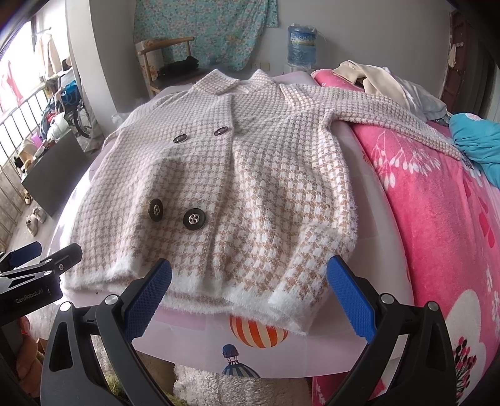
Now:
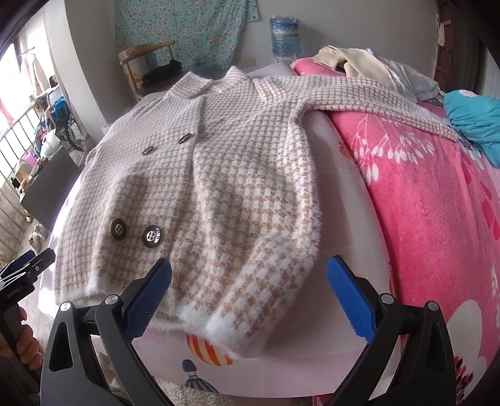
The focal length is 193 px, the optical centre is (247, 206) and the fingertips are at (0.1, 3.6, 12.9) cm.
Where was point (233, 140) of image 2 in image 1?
[269, 138]
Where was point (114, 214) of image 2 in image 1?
[151, 194]
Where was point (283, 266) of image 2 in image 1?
[333, 246]
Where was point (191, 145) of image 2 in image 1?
[229, 137]
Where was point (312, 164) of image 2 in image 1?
[346, 166]
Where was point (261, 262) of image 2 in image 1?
[314, 243]
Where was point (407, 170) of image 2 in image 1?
[418, 180]
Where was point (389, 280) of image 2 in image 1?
[405, 269]
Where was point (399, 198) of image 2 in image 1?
[412, 203]
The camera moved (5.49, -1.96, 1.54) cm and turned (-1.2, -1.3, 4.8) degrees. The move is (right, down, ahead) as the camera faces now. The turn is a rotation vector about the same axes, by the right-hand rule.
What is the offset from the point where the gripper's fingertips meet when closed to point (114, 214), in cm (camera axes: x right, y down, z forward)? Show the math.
Same point in image 1: (151, 194)
Lens distortion: too large to triangulate
Depth: about 20.3 cm
Right of the camera: about -17.1 cm
Down from the camera: about 1.0 cm
Offset = (right, down, depth) - fingertips = (-17.1, 1.0, 20.3) - (0.1, 3.6, 12.9) = (-17.2, -2.6, 7.4) cm
Between the fingers? no
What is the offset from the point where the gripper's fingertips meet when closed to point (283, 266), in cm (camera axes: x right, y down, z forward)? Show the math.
Same point in image 1: (333, 246)
Lens distortion: too large to triangulate
Depth: about 13.9 cm
Right of the camera: about 2.7 cm
Down from the camera: about 4.5 cm
Offset = (right, down, depth) - fingertips = (2.7, 4.5, 13.9) - (0.1, 3.6, 12.9) = (2.6, 0.9, 1.0) cm
Between the fingers? maybe
